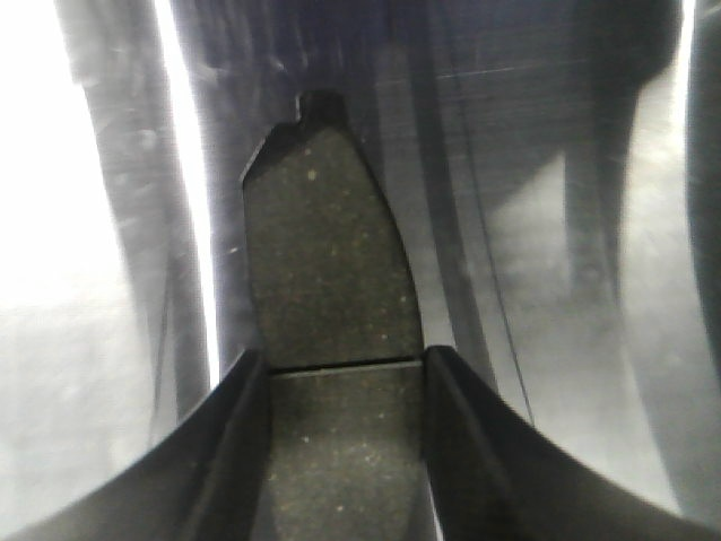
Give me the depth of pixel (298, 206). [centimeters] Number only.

11.4

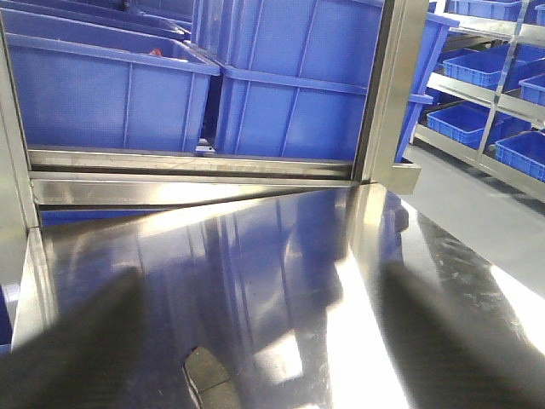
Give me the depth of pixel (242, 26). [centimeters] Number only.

70.3

